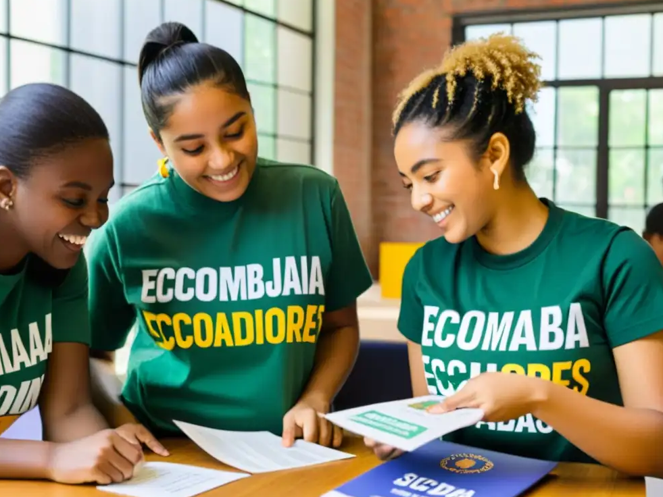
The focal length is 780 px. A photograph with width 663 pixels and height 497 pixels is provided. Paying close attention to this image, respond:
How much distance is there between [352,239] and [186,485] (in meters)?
0.62

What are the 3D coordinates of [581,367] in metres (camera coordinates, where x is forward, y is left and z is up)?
(1.25, -0.40, -0.19)

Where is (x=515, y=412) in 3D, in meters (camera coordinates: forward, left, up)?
(1.07, -0.25, -0.22)

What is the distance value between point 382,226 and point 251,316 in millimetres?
4889

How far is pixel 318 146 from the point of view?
5.84m

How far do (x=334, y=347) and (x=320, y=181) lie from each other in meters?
0.33

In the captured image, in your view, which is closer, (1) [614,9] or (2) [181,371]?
(2) [181,371]

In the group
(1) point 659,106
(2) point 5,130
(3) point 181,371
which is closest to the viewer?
(2) point 5,130

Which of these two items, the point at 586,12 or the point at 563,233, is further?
the point at 586,12

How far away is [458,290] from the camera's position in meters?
1.36

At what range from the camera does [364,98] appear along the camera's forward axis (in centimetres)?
625

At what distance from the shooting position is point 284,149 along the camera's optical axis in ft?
18.1

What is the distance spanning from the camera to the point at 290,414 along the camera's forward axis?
1.35 m

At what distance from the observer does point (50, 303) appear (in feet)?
4.19

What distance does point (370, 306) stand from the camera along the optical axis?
4524mm

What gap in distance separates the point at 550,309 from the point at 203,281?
61 cm

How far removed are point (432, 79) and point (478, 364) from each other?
0.49 m

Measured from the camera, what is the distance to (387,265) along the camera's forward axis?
496 cm

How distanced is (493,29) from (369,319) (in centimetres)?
318

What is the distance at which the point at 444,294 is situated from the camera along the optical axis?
1369mm

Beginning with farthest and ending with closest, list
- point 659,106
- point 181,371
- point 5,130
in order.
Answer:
point 659,106
point 181,371
point 5,130

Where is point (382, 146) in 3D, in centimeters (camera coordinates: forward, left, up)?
(632, -41, 83)

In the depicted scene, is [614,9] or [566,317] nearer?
[566,317]
